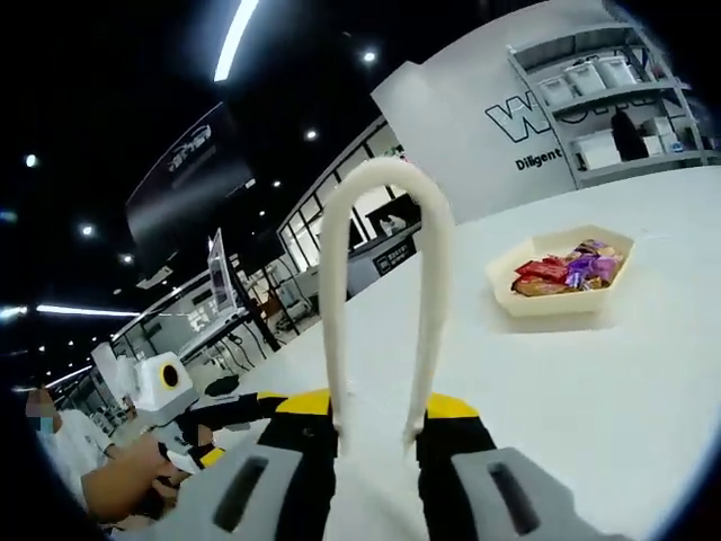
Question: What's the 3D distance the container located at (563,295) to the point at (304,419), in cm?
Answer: Straight-line distance, the container located at (563,295) to the point at (304,419): 21.4 cm.

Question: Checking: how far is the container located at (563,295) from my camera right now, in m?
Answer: Along the camera's viewing axis, the container located at (563,295) is 0.160 m out.

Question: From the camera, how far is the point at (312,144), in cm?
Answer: The point at (312,144) is at a depth of 342.4 cm.

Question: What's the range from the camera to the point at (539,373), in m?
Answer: The point at (539,373) appears at a camera distance of 0.144 m.

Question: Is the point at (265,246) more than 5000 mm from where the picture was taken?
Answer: no

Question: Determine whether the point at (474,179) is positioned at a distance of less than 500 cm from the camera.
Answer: yes

